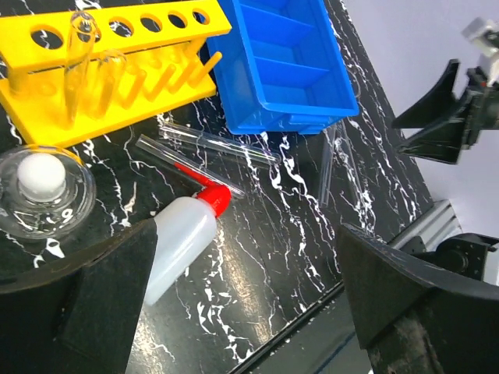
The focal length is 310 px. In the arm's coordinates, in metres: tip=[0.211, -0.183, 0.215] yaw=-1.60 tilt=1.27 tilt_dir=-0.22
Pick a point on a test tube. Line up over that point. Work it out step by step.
Test tube: at (165, 153)
Going straight down, the gripper lands at: (141, 265)
Offset right in the picture ≈ 0.009 m
Offset up in the picture ≈ 0.127 m
Picture right, in the arm's axes = (cos(yaw), sin(yaw)) = (cos(-1.60), sin(-1.60)) = (-0.029, -1.000)
Picture up, in the arm's axes = (-sin(yaw), cos(yaw)) = (1.000, -0.029)
Move = offset right × picture right + offset up × picture up = 0.009 × (-0.029, -1.000) + 0.127 × (1.000, -0.029) = (0.127, -0.013) m
New position = tip + move = (0.211, -0.183) + (0.127, -0.013) = (0.338, -0.196) m
Distance to move = √(0.127² + (-0.013)²) = 0.128 m
Lined up to begin with (within 0.02 m)? 0.128 ≥ 0.02, so no
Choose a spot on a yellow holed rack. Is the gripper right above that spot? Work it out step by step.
Yellow holed rack: at (165, 77)
Going straight down, the gripper lands at: (141, 265)
Offset right in the picture ≈ -0.014 m (as if seen from straight overhead; perspective puts the point's pixel right of the landing spot)
Offset up in the picture ≈ 0.194 m
Picture right, in the arm's axes = (cos(yaw), sin(yaw)) = (cos(-1.60), sin(-1.60)) = (-0.029, -1.000)
Picture up, in the arm's axes = (-sin(yaw), cos(yaw)) = (1.000, -0.029)
Move = offset right × picture right + offset up × picture up = -0.014 × (-0.029, -1.000) + 0.194 × (1.000, -0.029) = (0.194, 0.008) m
New position = tip + move = (0.211, -0.183) + (0.194, 0.008) = (0.405, -0.175) m
Distance to move = √(0.194² + 0.008²) = 0.194 m
Lined up (within 0.02 m)? 0.194 ≥ 0.02, so no
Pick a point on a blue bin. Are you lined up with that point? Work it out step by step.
Blue bin: at (283, 81)
Going straight down, the gripper lands at: (141, 265)
Offset right in the picture ≈ 0.179 m
Offset up in the picture ≈ 0.300 m
Picture right, in the arm's axes = (cos(yaw), sin(yaw)) = (cos(-1.60), sin(-1.60)) = (-0.029, -1.000)
Picture up, in the arm's axes = (-sin(yaw), cos(yaw)) = (1.000, -0.029)
Move = offset right × picture right + offset up × picture up = 0.179 × (-0.029, -1.000) + 0.300 × (1.000, -0.029) = (0.295, -0.188) m
New position = tip + move = (0.211, -0.183) + (0.295, -0.188) = (0.506, -0.371) m
Distance to move = √(0.295² + (-0.188)²) = 0.350 m
Lined up (within 0.02 m)? 0.350 ≥ 0.02, so no
